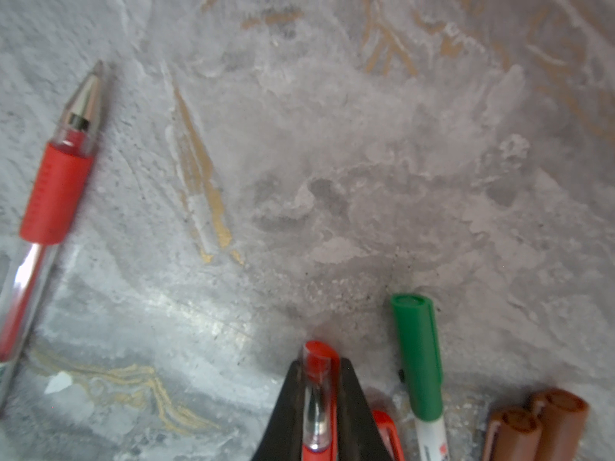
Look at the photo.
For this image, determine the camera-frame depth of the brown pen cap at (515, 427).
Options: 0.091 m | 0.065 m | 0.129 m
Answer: 0.091 m
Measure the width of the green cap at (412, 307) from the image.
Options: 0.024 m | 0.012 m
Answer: 0.012 m
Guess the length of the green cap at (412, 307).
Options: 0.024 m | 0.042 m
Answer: 0.042 m
